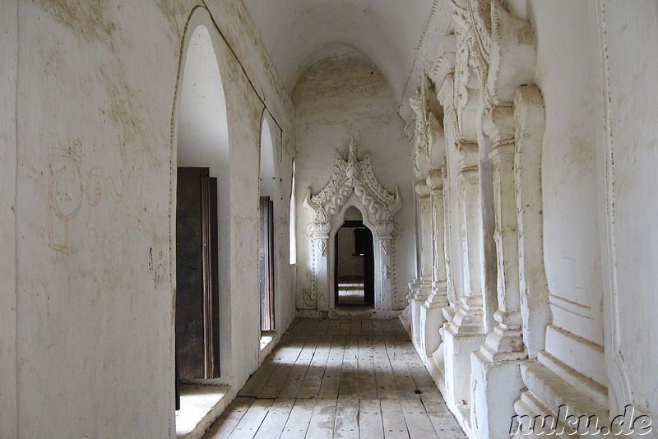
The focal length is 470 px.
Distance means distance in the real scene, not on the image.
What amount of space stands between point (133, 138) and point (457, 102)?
2814 mm

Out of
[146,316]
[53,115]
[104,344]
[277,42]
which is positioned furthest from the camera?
[277,42]

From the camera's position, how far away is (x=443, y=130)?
5.44 meters

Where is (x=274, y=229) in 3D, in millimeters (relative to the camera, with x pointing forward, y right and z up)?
(6977, -808, -152)

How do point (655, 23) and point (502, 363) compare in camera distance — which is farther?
point (502, 363)

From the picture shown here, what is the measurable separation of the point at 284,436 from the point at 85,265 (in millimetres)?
2170

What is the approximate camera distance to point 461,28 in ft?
11.6

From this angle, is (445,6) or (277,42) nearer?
(445,6)

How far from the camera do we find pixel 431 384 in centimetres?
466

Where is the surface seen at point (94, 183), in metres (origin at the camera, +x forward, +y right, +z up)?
(1.95, -0.97, 0.15)

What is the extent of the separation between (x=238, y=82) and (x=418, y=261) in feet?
15.2

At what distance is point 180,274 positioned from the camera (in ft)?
13.3

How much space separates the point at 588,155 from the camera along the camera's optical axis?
82.1 inches

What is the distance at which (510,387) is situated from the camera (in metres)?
2.66

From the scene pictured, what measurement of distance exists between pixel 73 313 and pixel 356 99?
7990 mm

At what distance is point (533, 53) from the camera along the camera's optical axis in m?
2.60

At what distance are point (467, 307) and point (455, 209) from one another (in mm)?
1126

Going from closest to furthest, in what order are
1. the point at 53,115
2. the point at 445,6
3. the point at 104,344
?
the point at 53,115 → the point at 104,344 → the point at 445,6

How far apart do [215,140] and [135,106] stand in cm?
179

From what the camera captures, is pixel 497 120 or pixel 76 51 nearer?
pixel 76 51

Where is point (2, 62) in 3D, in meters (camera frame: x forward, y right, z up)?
(1.42, -0.98, 0.47)

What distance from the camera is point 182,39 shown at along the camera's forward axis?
3033 mm

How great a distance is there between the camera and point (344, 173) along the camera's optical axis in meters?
8.87
